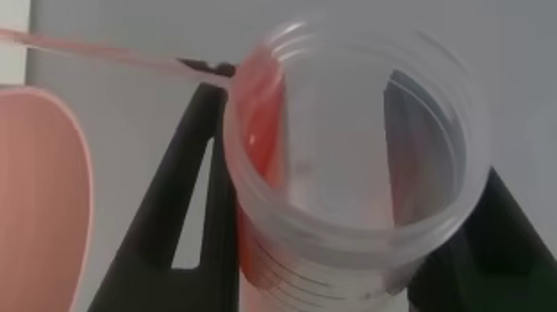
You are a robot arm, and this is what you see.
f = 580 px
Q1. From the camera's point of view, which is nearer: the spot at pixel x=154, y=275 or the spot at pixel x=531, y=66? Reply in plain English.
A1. That's the spot at pixel x=154, y=275.

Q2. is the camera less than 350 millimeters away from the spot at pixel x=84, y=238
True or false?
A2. true

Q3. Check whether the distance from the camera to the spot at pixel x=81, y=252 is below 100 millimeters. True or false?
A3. false

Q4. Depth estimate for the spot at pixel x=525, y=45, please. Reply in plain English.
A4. It's roughly 278 millimeters from the lens.

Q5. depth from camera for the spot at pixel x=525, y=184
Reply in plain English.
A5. The depth is 295 millimeters.

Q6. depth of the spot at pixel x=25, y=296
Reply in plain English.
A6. I'd say 266 millimeters.

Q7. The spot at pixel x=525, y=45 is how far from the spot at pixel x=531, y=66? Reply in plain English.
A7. That's roughly 11 millimeters.

